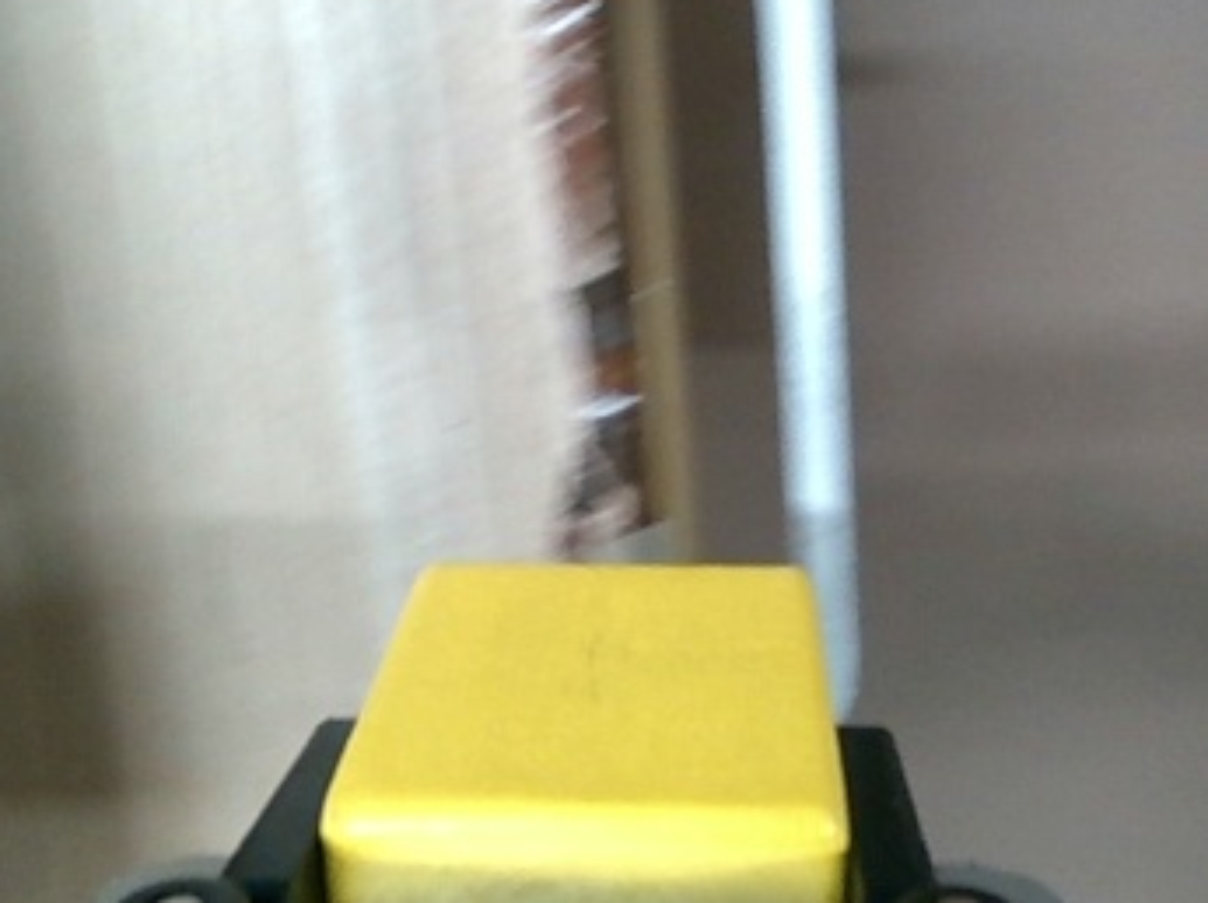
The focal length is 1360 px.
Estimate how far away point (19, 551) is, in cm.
31.6
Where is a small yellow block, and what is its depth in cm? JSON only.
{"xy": [589, 813], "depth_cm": 12.9}
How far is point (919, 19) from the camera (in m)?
0.379
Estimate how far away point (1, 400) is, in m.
0.308
